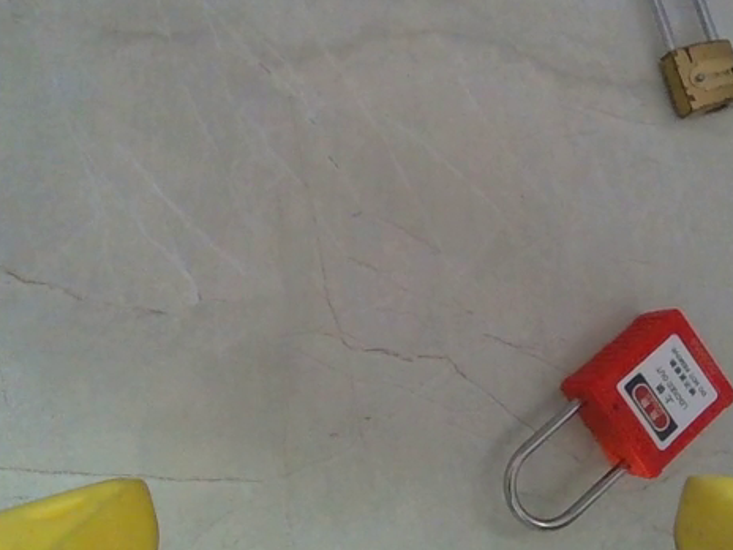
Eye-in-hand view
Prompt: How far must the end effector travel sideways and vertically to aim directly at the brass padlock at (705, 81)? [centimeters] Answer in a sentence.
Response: For a straight-on approach to the brass padlock at (705, 81), shift the end effector 11.4 centimeters right and 3.6 centimeters up.

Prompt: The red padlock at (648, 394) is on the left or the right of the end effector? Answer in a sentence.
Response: For alignment with the red padlock at (648, 394), the direction of travel is right.

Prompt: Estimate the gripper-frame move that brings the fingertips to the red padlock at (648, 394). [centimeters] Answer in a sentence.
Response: In the gripper frame, the offset from the fingertips to the red padlock at (648, 394) is 7.8 centimeters right, 5.2 centimeters down and 9.8 centimeters forward.

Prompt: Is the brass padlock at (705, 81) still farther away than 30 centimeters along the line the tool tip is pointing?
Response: No.

